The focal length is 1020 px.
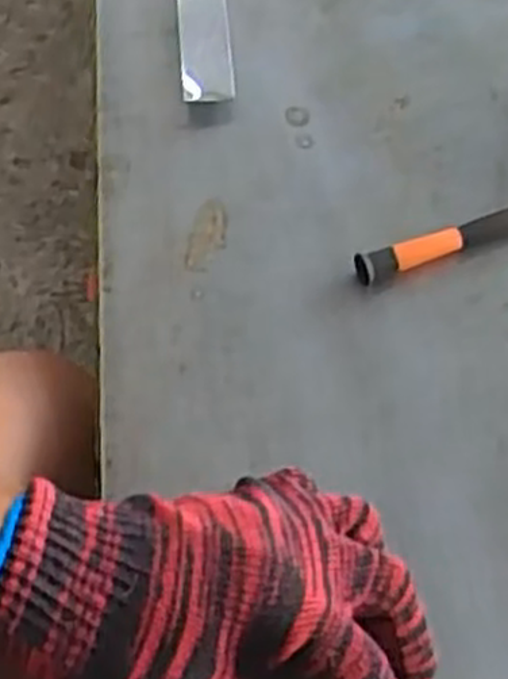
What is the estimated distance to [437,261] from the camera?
468 millimetres

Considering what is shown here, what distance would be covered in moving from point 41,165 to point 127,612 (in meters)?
1.165

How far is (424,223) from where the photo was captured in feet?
1.547

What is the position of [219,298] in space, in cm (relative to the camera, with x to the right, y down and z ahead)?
(-1.6, -1.9, 46.8)

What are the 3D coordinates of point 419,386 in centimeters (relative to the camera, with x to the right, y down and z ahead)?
(7.1, 2.0, 44.5)

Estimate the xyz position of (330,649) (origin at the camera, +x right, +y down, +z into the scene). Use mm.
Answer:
(25, 100, 342)

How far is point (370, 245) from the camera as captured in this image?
47.3 cm

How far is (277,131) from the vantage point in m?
0.507

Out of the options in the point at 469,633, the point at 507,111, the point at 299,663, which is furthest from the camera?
the point at 507,111

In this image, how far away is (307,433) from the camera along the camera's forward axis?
0.438 m

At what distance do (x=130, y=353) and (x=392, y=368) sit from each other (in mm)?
116

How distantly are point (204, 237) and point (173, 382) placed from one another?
0.075 m

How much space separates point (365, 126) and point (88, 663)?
0.957 feet

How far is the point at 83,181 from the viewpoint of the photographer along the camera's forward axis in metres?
1.426

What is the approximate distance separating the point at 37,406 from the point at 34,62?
1133mm

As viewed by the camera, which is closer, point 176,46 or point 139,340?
point 139,340

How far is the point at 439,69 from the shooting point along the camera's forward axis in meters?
0.522

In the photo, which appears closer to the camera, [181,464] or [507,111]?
[181,464]

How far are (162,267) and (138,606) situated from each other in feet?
0.609

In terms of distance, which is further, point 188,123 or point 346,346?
point 188,123

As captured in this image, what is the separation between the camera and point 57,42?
4.939ft

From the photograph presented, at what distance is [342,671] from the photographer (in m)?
0.342

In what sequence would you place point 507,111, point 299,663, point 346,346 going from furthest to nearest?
point 507,111 > point 346,346 > point 299,663
